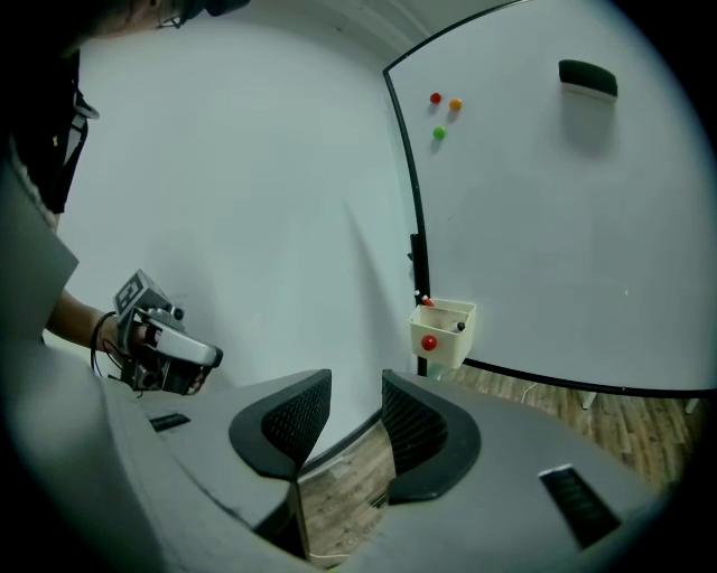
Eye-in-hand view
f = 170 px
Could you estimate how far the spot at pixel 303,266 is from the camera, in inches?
~26.1 inches
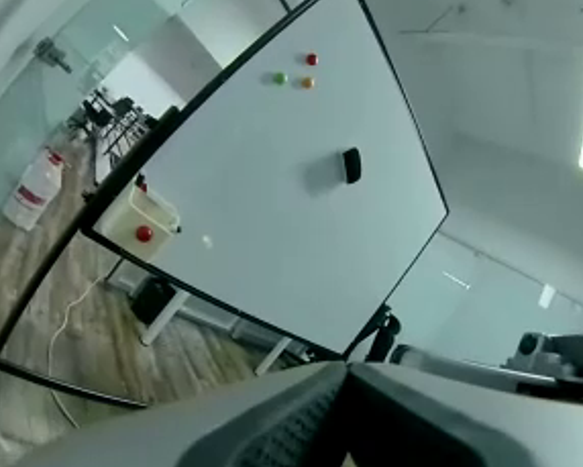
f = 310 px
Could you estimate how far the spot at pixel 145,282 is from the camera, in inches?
~85.4 inches
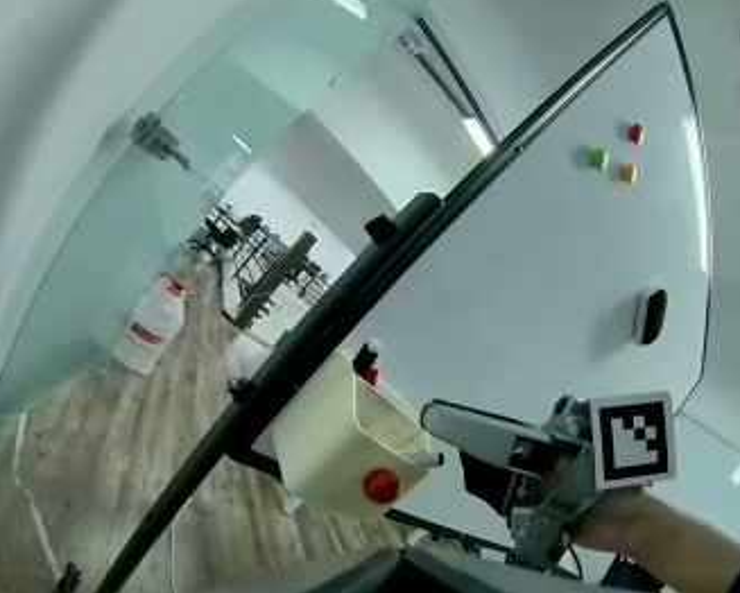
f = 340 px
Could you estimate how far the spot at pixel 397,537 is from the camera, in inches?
~80.8 inches
